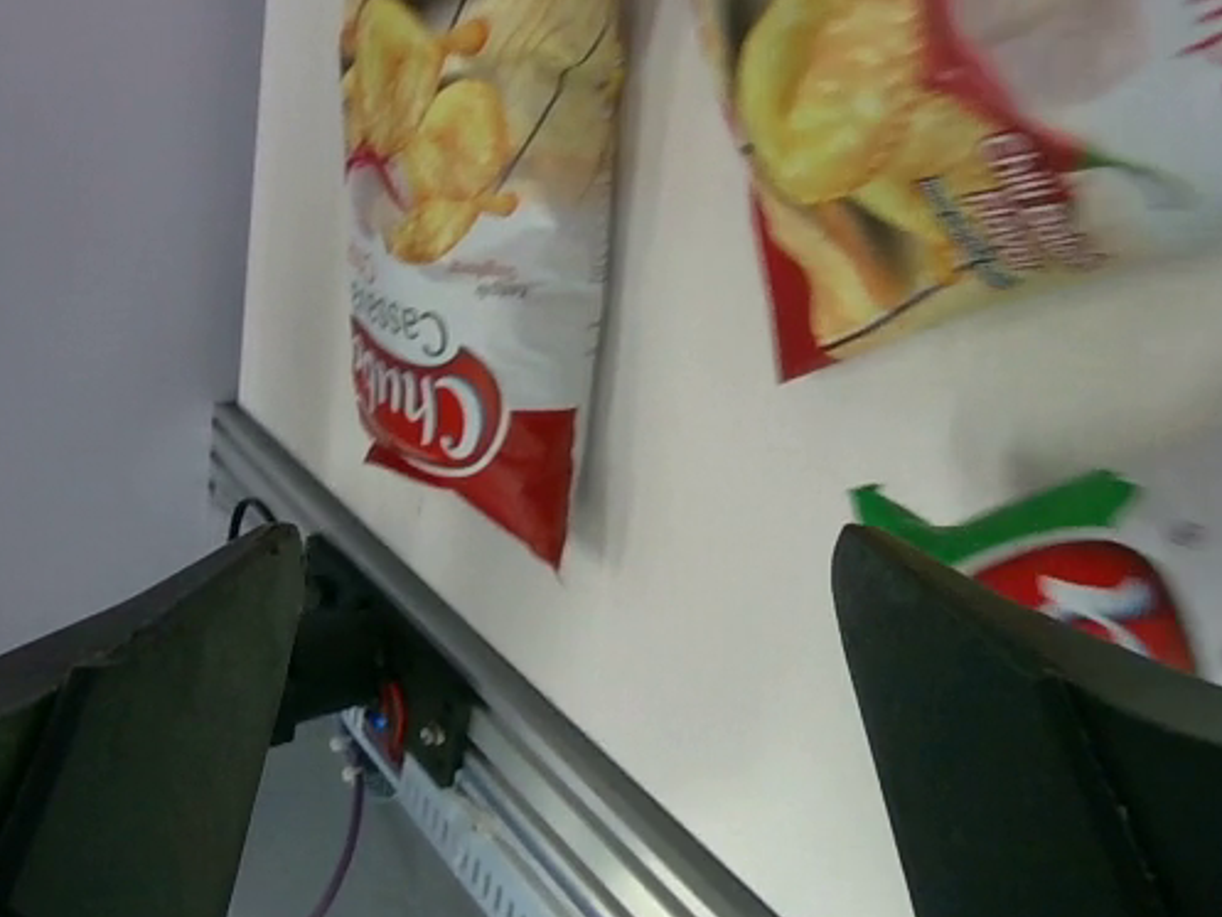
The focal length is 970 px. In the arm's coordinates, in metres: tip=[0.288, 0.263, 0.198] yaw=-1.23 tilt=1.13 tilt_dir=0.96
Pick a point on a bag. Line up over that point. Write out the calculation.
Bag: pixel (480, 33)
Where the gripper would land: (1092, 466)
Offset right in the picture ~ -0.183 m
Offset up in the picture ~ 0.152 m
Picture right, in the arm's axes = (cos(yaw), sin(yaw)) = (cos(-1.23), sin(-1.23)) = (0.334, -0.942)
Picture up, in the arm's axes = (-sin(yaw), cos(yaw)) = (0.942, 0.334)
Move = offset right * picture right + offset up * picture up = -0.183 * (0.334, -0.942) + 0.152 * (0.942, 0.334) = (0.082, 0.223) m
Target = tip + move = (0.288, 0.263) + (0.082, 0.223) = (0.370, 0.486) m
Distance to move = sqrt(0.082**2 + 0.223**2) = 0.238 m
Lined up before moving (within 0.02 m)? 0.238 >= 0.02, so no
